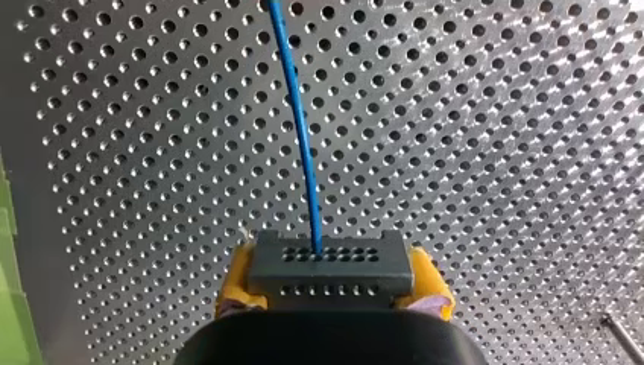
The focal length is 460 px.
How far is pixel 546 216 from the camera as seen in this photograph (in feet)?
1.28

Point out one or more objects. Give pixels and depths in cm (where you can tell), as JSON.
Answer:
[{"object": "connector", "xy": [330, 265]}, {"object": "cable", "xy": [299, 137]}, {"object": "perforated metal table", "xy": [492, 114], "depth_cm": 33.7}]

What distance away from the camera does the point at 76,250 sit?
385 mm

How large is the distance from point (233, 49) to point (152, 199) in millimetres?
139

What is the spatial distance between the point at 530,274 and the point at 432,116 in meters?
0.19

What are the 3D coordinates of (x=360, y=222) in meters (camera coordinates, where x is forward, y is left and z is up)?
(0.383, -0.031, -0.023)

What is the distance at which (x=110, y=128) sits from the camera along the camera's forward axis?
33.0 centimetres

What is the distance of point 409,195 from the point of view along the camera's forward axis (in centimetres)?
37.1

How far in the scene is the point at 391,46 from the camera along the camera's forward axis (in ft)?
1.01

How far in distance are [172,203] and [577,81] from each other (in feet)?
1.04

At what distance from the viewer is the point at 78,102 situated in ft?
1.04

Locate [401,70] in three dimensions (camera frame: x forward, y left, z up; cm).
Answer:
(31.6, -5.4, 8.6)

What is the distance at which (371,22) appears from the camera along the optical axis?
29.9 centimetres

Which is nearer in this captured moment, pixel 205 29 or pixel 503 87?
pixel 205 29

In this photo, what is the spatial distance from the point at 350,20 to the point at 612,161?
238 mm

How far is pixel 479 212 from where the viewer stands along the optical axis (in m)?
0.38

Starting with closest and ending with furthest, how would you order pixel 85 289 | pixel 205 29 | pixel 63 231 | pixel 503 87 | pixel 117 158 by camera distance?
pixel 205 29 < pixel 503 87 < pixel 117 158 < pixel 63 231 < pixel 85 289

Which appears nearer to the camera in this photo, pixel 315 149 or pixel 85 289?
pixel 315 149
